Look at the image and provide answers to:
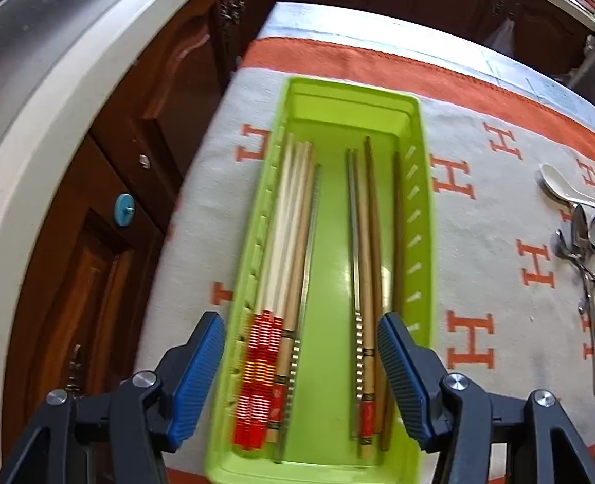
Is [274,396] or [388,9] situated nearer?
[274,396]

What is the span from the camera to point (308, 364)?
0.199 metres

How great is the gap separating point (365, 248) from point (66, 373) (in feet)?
0.965

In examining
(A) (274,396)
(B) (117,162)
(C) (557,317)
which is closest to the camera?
(A) (274,396)

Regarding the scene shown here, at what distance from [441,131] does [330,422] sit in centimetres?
28.4

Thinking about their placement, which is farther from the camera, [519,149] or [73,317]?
[519,149]

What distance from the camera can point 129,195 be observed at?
0.317 metres

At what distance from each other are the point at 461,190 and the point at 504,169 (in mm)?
76

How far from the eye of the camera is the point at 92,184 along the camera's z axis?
0.820ft

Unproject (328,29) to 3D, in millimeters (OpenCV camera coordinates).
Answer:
(43, -292, 363)

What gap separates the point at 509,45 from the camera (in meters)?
0.697

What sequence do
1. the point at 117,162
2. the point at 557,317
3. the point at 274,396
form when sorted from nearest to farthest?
the point at 274,396
the point at 557,317
the point at 117,162

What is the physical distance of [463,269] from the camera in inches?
9.10

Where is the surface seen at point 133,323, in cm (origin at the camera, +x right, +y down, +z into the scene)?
(-21.3, 10.6, 36.4)

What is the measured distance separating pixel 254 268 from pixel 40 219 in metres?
0.156

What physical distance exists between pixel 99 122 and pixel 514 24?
1124 mm

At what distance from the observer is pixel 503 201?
26.0cm

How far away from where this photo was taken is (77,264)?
25.0 cm

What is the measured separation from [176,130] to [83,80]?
0.802 feet

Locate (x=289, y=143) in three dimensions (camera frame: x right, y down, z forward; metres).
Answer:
(-0.007, -0.083, 0.259)

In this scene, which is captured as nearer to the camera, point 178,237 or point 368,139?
point 178,237

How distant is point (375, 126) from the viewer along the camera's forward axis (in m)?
0.274

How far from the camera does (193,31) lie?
0.379 m
